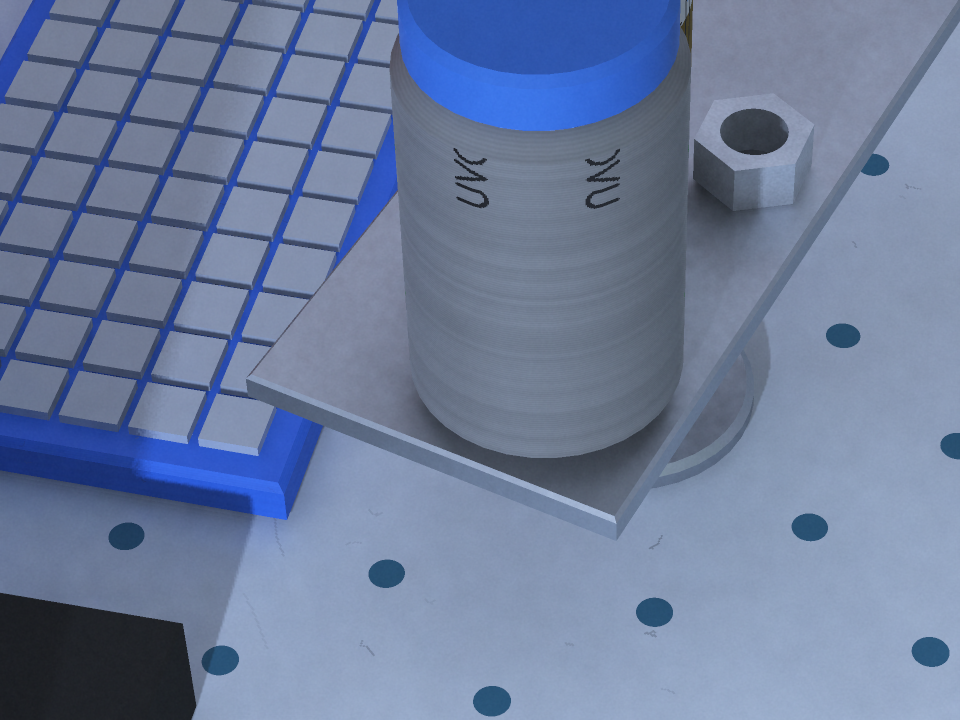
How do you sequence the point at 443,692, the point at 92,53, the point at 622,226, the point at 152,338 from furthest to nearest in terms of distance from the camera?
1. the point at 92,53
2. the point at 152,338
3. the point at 443,692
4. the point at 622,226

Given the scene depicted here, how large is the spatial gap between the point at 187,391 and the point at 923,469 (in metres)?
0.192

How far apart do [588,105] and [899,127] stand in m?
0.290

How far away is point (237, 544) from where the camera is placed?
767 mm

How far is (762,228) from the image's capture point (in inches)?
28.43

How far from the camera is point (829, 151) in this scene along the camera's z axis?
2.428 ft

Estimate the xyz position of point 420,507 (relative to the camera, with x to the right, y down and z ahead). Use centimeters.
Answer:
(-1.5, 3.8, 77.4)

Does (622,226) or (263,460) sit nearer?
(622,226)

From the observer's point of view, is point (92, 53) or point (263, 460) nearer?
point (263, 460)

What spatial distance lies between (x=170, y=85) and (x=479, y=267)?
0.854 feet

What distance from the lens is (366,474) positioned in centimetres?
78.2

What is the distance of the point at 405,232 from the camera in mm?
645

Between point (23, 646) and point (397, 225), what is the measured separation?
13.5 centimetres

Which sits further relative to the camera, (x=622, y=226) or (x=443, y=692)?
(x=443, y=692)

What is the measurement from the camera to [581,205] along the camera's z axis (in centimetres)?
61.1

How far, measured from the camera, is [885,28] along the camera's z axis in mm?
771

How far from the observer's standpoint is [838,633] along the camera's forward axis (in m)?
0.741

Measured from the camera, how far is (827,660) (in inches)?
28.96

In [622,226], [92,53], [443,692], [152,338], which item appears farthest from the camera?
[92,53]

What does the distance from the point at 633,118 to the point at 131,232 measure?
0.826ft

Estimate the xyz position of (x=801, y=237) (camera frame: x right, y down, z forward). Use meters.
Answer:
(0.077, -0.029, 0.720)

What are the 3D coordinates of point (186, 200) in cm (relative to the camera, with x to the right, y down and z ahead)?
(-8.1, -4.4, 83.0)

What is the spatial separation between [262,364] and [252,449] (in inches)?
2.94
